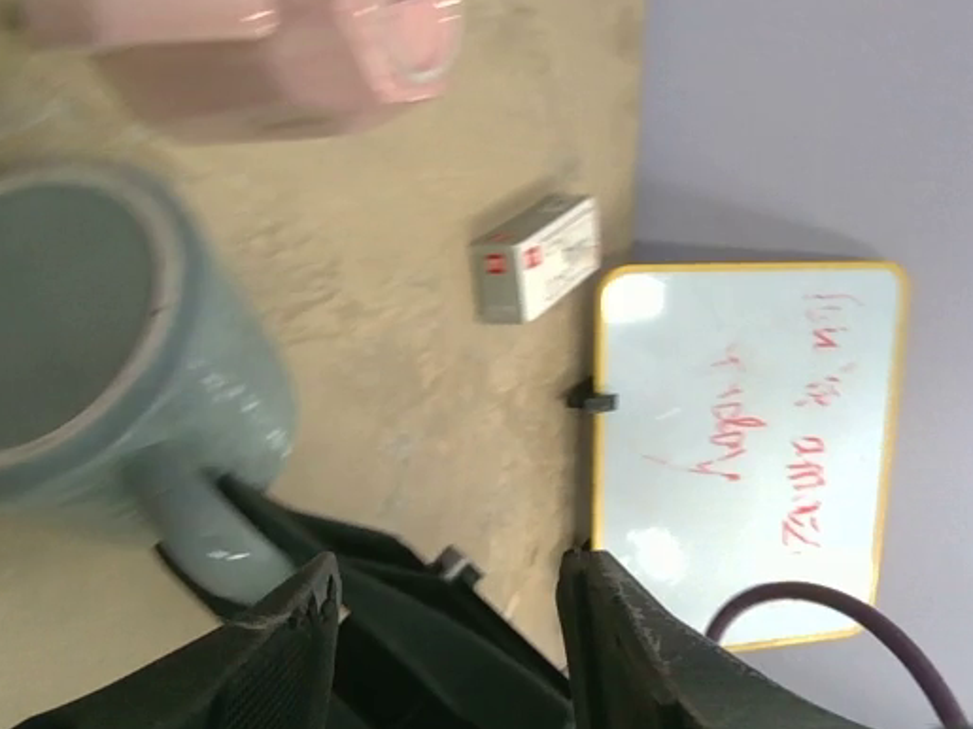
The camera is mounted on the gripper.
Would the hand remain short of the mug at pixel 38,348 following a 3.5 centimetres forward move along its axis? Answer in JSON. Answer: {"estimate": true}
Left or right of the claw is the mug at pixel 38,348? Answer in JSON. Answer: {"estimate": "left"}
